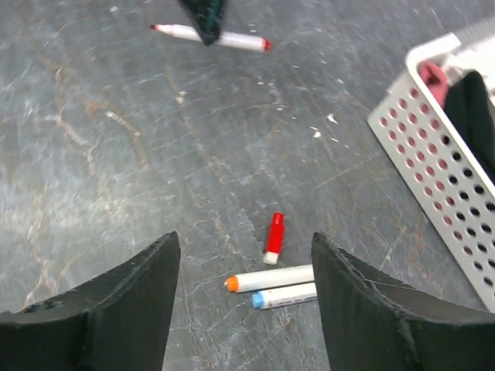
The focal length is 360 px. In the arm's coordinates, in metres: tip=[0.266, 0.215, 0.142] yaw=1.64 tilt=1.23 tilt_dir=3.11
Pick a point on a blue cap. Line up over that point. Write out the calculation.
Blue cap: at (259, 301)
Spot straight below the gripper: (201, 275)
Gap right in the picture ~ 0.042 m
Gap up in the picture ~ -0.019 m
Picture right, in the arm's axes = (cos(yaw), sin(yaw)) = (cos(1.64), sin(1.64)) = (-0.069, 0.998)
Picture up, in the arm's axes = (-sin(yaw), cos(yaw)) = (-0.998, -0.069)
Move = gap right * picture right + gap up * picture up = 0.042 * (-0.069, 0.998) + (-0.019) * (-0.998, -0.069) = (0.016, 0.043) m
New position = tip + move = (0.266, 0.215) + (0.016, 0.043) = (0.282, 0.258) m
Distance to move = sqrt(0.016**2 + 0.043**2) = 0.046 m
Lined up already (within 0.02 m)? 0.046 >= 0.02, so no
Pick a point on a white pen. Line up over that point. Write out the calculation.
White pen: at (244, 41)
Spot straight below the gripper: (201, 275)
Gap right in the picture ~ 0.031 m
Gap up in the picture ~ 0.223 m
Picture right, in the arm's axes = (cos(yaw), sin(yaw)) = (cos(1.64), sin(1.64)) = (-0.069, 0.998)
Picture up, in the arm's axes = (-sin(yaw), cos(yaw)) = (-0.998, -0.069)
Move = gap right * picture right + gap up * picture up = 0.031 * (-0.069, 0.998) + 0.223 * (-0.998, -0.069) = (-0.225, 0.016) m
New position = tip + move = (0.266, 0.215) + (-0.225, 0.016) = (0.041, 0.231) m
Distance to move = sqrt((-0.225)**2 + 0.016**2) = 0.226 m
Lined up already (within 0.02 m)? 0.226 >= 0.02, so no
